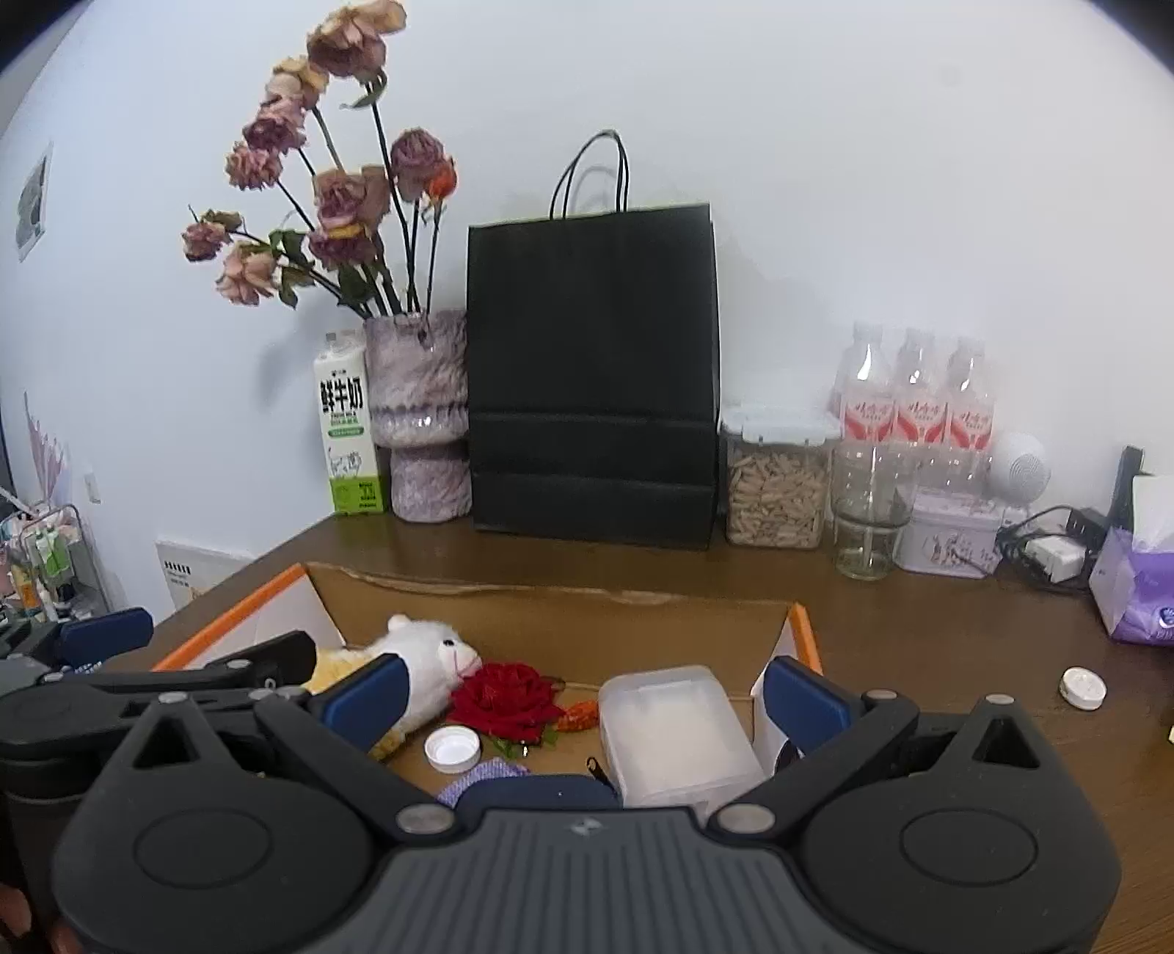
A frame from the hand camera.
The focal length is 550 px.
Out of the red flower at [503, 700] and the white container at [670, 730], which one is the farther away? Answer in JSON. Answer: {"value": "red flower"}
Looking at the red flower at [503, 700], how wide is it (inches)? Answer in JSON. Answer: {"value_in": 2.3}
How far off is the small white cap at [454, 746] from whoever took this picture (inches)? Answer in JSON. Answer: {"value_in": 10.8}
